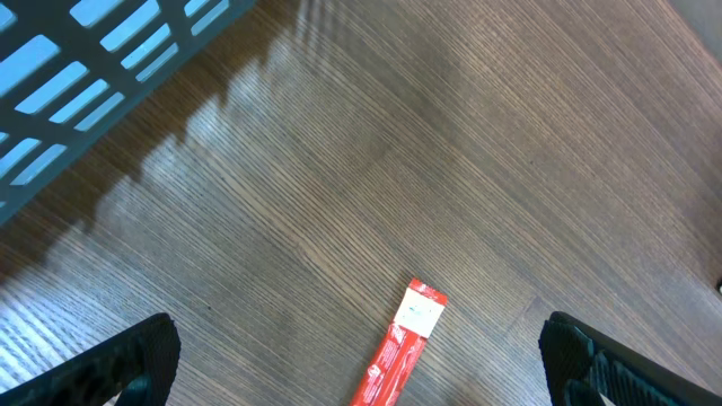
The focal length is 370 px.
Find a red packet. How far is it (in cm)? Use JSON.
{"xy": [422, 306], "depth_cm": 25.5}
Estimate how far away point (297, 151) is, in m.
0.25
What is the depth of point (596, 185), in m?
0.30
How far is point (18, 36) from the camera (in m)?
0.11
